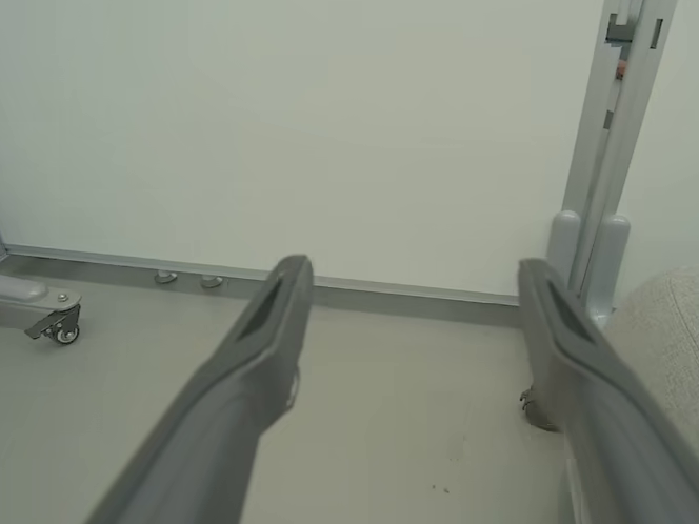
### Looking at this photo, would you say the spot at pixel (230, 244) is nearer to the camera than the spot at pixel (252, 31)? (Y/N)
N

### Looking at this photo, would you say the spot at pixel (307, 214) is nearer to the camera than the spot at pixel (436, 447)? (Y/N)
N

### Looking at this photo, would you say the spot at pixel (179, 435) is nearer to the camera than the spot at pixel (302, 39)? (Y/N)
Y

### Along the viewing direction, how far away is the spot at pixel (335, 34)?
That's 0.646 m.

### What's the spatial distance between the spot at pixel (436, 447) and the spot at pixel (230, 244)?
Somewhere around 0.446 m.

